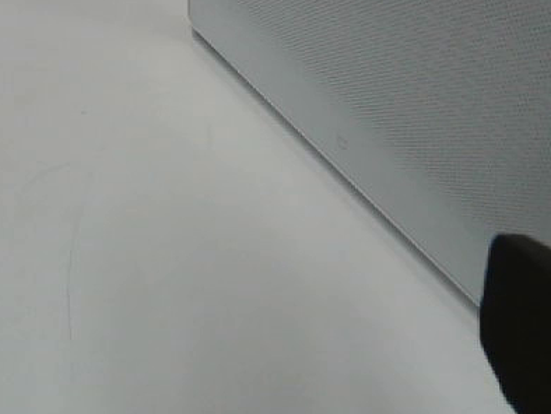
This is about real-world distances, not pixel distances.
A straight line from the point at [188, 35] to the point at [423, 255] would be 10 in long.
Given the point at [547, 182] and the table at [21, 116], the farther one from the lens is the table at [21, 116].
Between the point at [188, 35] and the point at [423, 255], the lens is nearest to the point at [423, 255].
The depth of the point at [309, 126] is 18 in.
